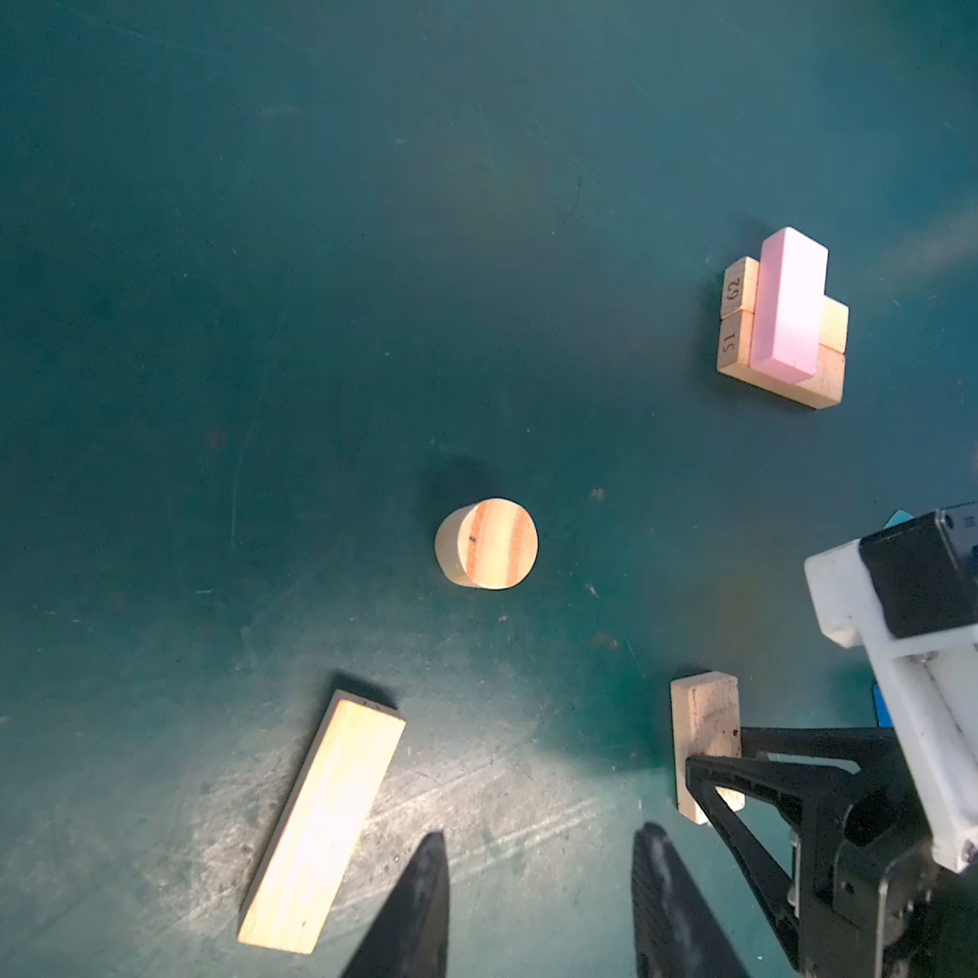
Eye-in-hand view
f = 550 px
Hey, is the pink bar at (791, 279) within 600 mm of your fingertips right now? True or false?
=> True.
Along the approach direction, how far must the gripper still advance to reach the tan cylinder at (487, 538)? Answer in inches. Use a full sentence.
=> Moving straight along its axis, the tool tip reaches the level of the tan cylinder at (487, 538) after 4.2 in.
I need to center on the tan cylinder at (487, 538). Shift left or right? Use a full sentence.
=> To reach the tan cylinder at (487, 538), the hand has to go left.
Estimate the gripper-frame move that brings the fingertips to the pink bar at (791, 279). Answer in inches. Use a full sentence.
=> In the end effector's own frame, reaching the pink bar at (791, 279) takes a move of 4.7 in to the right, 2.8 in up and 8.4 in forward.
